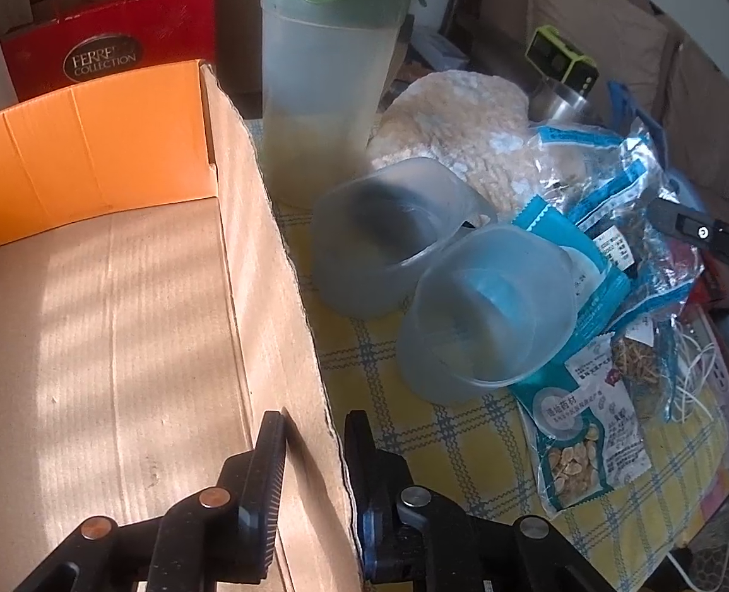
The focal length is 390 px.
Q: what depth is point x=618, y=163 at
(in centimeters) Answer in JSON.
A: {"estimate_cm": 20.1}
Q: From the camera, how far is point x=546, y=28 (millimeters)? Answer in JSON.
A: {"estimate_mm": 525}
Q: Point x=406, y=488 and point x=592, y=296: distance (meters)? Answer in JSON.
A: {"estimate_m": 0.167}
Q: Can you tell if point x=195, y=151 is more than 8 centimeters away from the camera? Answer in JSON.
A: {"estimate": true}
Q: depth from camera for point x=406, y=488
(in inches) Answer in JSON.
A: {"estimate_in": 3.0}
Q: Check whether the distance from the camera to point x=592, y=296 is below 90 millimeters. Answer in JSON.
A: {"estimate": false}
